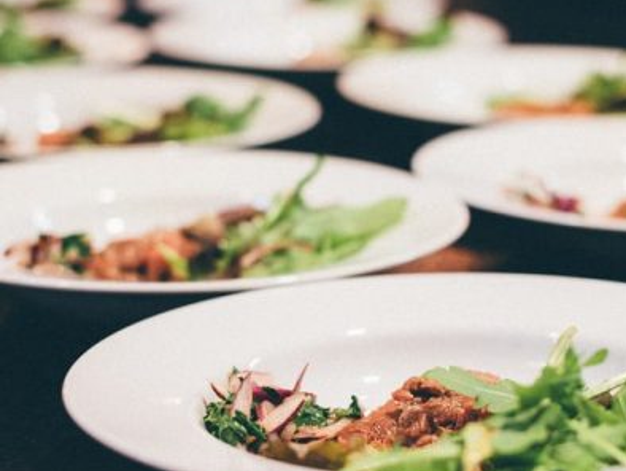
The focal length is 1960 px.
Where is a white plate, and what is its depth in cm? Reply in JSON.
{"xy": [529, 77], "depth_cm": 130.7}
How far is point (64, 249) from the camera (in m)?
0.86
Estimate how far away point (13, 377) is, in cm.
76.4
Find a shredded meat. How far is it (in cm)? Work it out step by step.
Pixel: (413, 416)
Edges: (337, 438), (474, 400)
Apparent span = √((474 − 337)² + (438 − 400)²) = 142 px
Real span ≈ 5.0 cm
Distance from the camera = focal length × real span ÷ apparent span = 1960 × 5.0 ÷ 142 = 69.0 cm
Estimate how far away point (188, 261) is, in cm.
86.1
